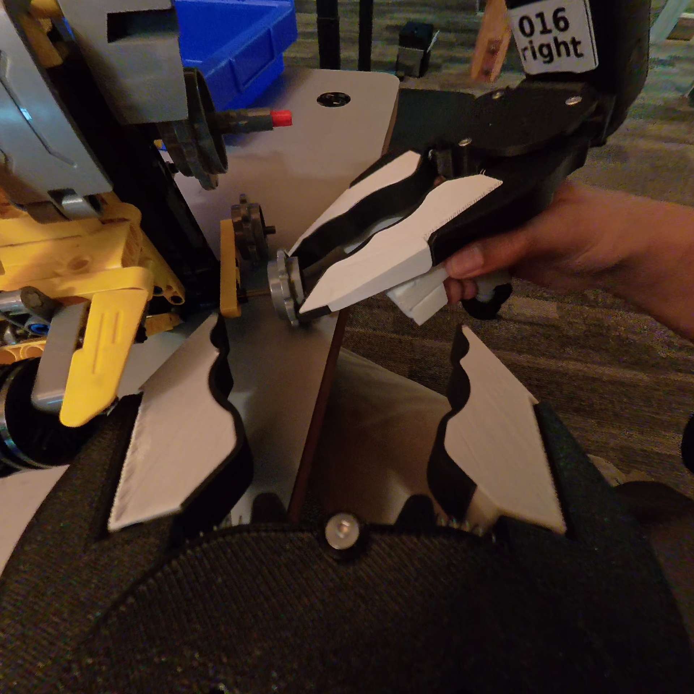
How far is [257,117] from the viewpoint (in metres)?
0.10

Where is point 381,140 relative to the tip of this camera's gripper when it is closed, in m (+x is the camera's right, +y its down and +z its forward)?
(0.031, -0.171, 0.109)

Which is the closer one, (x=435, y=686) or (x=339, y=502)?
(x=435, y=686)

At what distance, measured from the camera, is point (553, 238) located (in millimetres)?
143

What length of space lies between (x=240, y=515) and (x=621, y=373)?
122.2 centimetres

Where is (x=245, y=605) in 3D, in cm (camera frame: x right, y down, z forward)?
(-1.5, 3.9, 4.3)

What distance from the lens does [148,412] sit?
8.0cm

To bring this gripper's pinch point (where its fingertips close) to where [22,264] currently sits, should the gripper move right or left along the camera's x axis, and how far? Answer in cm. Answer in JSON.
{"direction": "left", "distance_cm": 9.5}

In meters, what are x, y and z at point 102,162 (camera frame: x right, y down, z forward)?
(-0.075, -0.057, 0.089)

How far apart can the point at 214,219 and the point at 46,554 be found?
0.688 ft

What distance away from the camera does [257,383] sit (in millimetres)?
147

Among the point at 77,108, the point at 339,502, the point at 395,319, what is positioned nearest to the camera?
the point at 77,108

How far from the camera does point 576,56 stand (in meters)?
0.12

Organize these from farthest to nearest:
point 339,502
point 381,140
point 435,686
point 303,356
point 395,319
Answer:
point 395,319 → point 381,140 → point 339,502 → point 303,356 → point 435,686

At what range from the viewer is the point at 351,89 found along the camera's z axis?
0.32 meters

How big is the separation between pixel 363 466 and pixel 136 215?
0.22 m

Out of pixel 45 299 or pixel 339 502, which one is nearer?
pixel 45 299

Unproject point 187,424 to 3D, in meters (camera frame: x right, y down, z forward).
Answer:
(-0.042, 0.020, 0.077)

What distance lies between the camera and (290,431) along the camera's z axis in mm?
135

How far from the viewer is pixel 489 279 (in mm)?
187

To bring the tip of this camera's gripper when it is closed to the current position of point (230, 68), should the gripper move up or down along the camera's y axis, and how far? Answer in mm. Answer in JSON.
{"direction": "up", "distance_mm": 207}

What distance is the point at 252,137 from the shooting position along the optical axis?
0.880 feet

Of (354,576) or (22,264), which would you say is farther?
(22,264)

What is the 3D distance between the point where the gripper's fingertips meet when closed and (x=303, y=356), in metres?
0.03

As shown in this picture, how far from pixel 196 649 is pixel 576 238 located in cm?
19.6

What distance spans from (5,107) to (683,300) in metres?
0.28

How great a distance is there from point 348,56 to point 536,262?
300.4 centimetres
